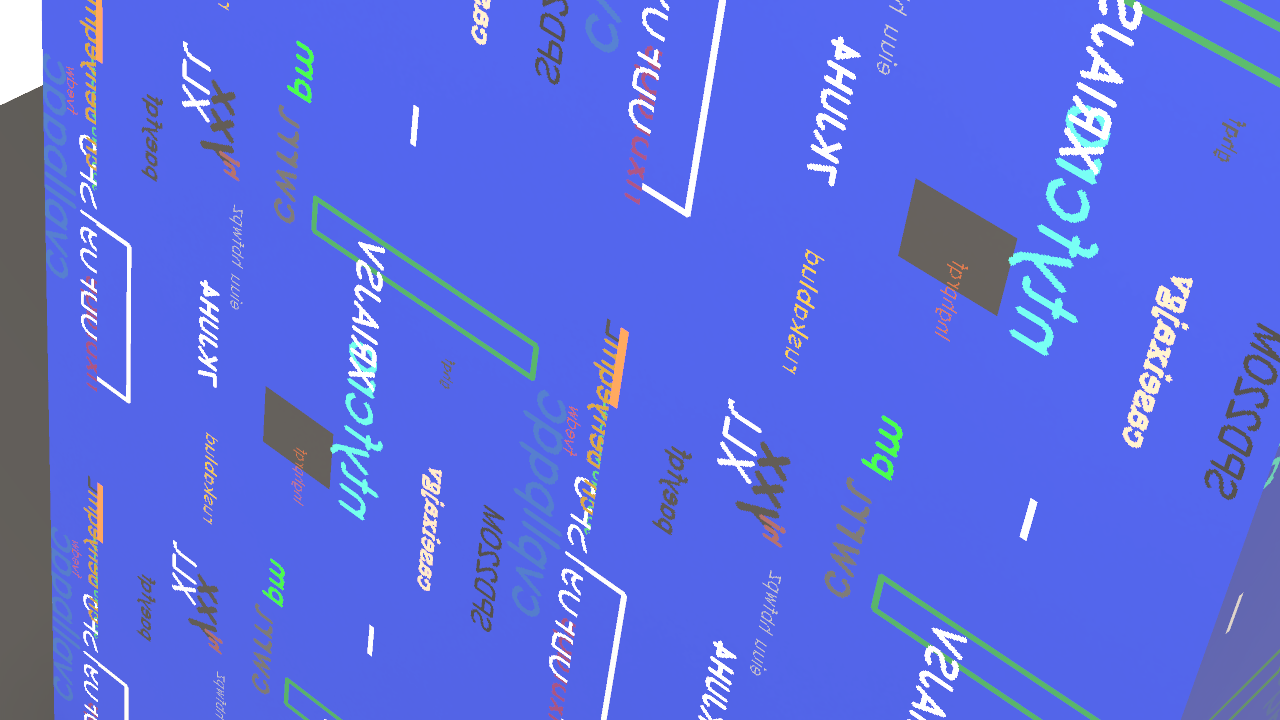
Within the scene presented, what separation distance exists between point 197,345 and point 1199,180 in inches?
6.90

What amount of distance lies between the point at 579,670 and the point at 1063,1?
138 millimetres

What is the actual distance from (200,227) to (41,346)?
0.692 ft

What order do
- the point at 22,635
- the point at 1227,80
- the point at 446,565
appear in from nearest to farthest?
1. the point at 1227,80
2. the point at 446,565
3. the point at 22,635

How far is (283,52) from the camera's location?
1.221 ft

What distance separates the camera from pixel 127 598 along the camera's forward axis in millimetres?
463

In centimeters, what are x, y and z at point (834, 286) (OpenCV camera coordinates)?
(2.1, -0.8, 32.6)

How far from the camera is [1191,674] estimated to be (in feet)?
1.040

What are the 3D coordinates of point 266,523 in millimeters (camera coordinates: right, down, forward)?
(-53, 23, 426)

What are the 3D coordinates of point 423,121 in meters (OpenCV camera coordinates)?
(-0.026, -0.029, 0.360)

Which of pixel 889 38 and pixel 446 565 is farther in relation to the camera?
pixel 446 565

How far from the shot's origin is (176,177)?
0.401m

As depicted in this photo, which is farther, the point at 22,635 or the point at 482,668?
the point at 22,635

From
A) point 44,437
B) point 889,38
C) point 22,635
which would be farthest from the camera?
point 44,437

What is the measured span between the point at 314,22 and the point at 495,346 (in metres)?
0.046

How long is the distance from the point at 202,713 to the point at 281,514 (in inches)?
2.22

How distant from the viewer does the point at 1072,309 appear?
0.304m

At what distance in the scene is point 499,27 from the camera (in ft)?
1.124

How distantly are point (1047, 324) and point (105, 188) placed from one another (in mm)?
159

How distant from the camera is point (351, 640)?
0.425 m

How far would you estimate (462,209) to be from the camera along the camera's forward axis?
0.363 meters

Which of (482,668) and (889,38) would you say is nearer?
(889,38)

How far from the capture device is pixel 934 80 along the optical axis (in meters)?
0.302
